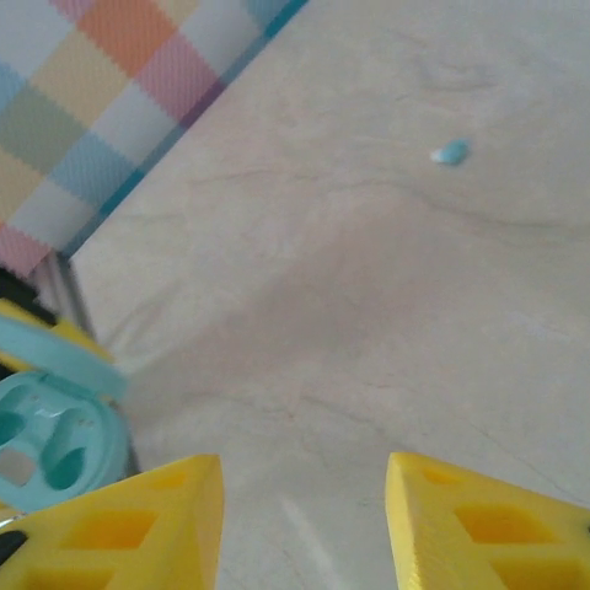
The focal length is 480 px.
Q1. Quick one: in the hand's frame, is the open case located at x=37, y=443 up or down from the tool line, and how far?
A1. 3.9 cm down

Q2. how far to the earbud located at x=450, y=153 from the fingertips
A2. 36.4 cm

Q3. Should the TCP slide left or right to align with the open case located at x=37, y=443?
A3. left

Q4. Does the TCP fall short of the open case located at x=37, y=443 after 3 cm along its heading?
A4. yes

